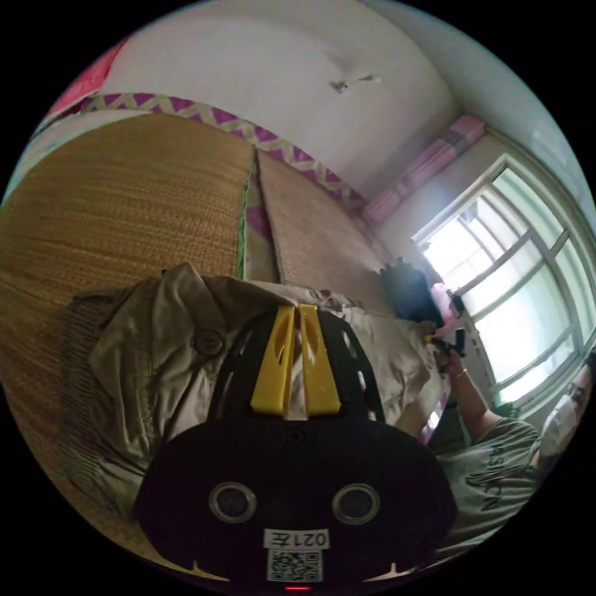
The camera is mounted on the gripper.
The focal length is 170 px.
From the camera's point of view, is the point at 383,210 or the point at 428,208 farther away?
The point at 383,210
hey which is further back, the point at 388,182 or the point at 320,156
The point at 388,182
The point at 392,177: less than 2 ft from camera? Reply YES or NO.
NO
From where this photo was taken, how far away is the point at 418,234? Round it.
5 ft
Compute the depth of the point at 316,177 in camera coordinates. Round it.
5 ft
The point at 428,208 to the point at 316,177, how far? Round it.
4 ft
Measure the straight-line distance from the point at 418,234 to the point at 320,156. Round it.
4 ft
